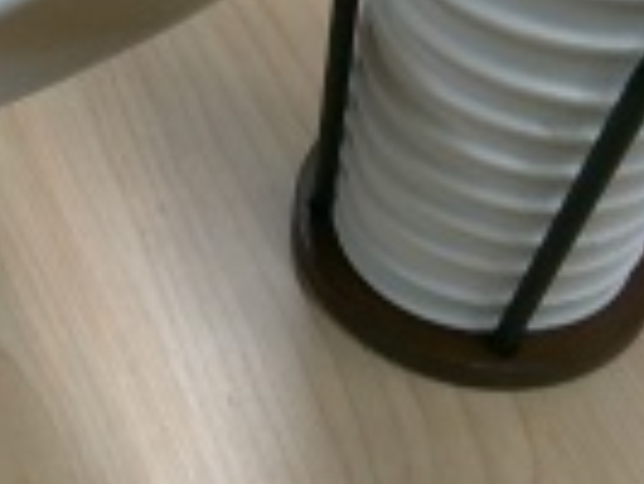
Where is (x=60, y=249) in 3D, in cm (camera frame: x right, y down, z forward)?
(-7.8, 0.2, 30.6)

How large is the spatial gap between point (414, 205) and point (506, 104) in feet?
0.144

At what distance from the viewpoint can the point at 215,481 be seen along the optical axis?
0.266 m

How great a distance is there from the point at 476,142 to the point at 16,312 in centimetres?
13.6

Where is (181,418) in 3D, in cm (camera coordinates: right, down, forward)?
(-3.8, 4.6, 27.6)

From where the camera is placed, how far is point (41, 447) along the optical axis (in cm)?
26.5

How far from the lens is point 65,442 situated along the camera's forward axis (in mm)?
267

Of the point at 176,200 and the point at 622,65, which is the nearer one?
the point at 622,65

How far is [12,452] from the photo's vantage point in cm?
26.3

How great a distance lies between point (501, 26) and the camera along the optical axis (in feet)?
0.697

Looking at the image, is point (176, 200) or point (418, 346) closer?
point (418, 346)

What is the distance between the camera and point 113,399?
0.908 feet

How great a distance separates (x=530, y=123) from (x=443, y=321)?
0.242ft

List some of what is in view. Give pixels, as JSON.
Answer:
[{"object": "black wire holder", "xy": [476, 326]}]

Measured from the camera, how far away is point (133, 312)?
0.296 m

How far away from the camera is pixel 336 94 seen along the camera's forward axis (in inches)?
10.81

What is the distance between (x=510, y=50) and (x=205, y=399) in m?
0.123

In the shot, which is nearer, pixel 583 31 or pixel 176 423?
pixel 583 31
